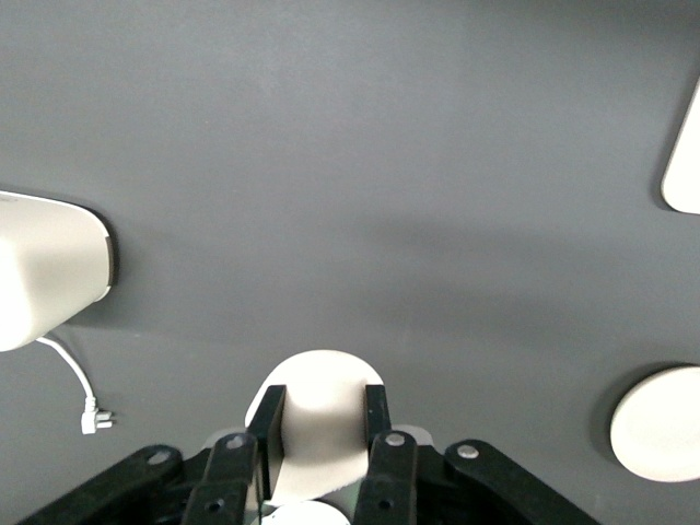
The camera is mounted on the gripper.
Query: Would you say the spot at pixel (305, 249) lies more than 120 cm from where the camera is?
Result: no
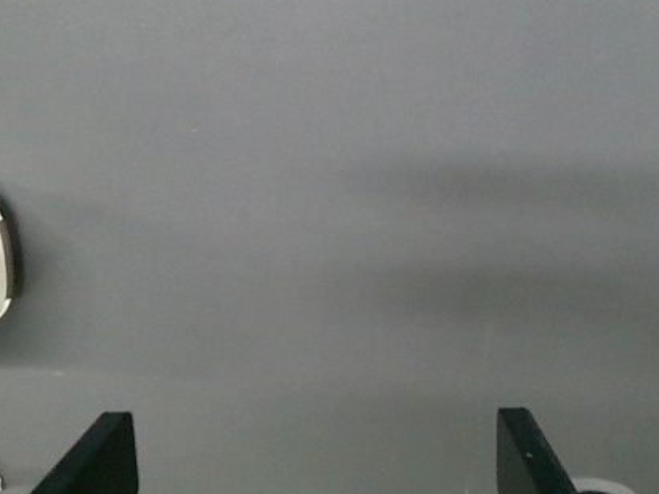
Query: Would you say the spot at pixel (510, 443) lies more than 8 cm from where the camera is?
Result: yes
